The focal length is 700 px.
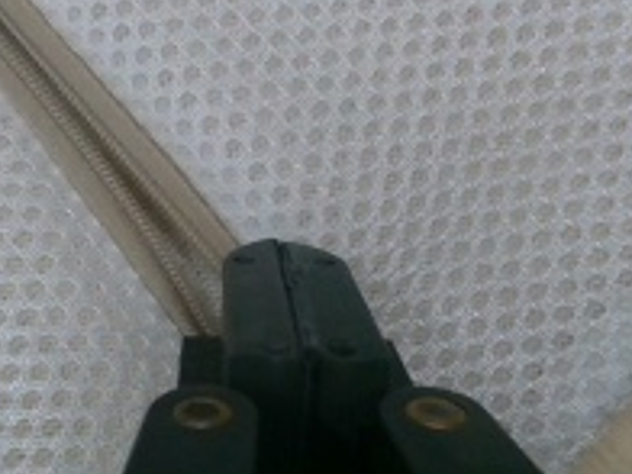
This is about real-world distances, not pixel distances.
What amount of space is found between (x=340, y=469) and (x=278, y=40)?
73 mm

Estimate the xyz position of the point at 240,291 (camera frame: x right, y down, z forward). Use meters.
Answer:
(-0.009, 0.006, 0.082)

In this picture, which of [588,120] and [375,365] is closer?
[375,365]

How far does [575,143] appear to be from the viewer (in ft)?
0.375

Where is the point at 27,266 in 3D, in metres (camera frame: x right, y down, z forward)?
(-0.048, 0.005, 0.110)

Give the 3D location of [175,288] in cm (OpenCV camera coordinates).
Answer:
(-2.1, 0.8, 10.4)

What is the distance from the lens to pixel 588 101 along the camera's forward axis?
0.116 meters

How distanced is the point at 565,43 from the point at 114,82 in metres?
0.073

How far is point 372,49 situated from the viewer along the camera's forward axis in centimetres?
11.7

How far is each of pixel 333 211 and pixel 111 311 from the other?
0.127ft

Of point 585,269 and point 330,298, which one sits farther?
point 585,269

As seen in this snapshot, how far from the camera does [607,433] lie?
11.0cm

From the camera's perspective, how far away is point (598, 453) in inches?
4.31

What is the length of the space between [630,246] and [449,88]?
3.6 centimetres

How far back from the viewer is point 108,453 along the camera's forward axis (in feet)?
0.313

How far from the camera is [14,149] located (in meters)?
0.115

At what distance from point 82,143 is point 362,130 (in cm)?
4.7

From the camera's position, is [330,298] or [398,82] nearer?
[330,298]

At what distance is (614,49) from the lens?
117 millimetres

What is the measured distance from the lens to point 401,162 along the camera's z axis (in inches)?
4.50
